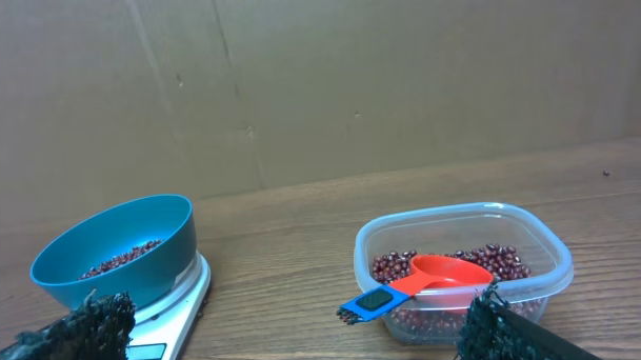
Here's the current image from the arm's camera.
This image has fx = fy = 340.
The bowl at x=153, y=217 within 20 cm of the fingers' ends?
no

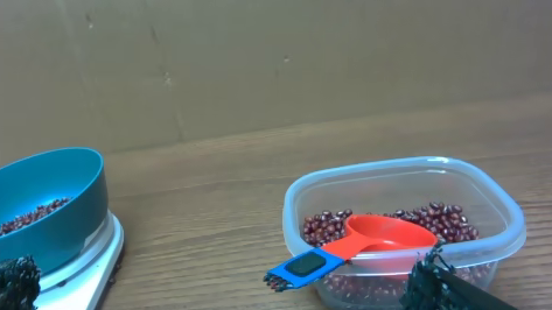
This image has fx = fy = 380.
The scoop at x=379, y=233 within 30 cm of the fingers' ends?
yes

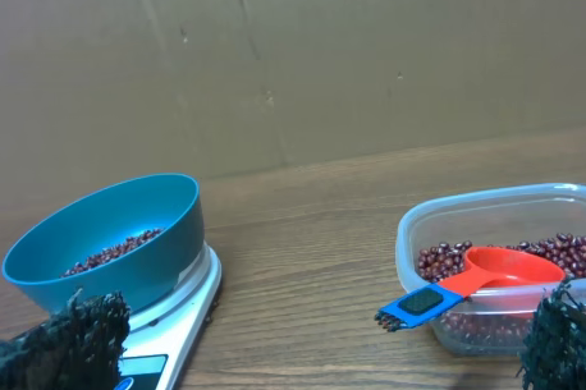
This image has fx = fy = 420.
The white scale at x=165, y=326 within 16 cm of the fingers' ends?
no

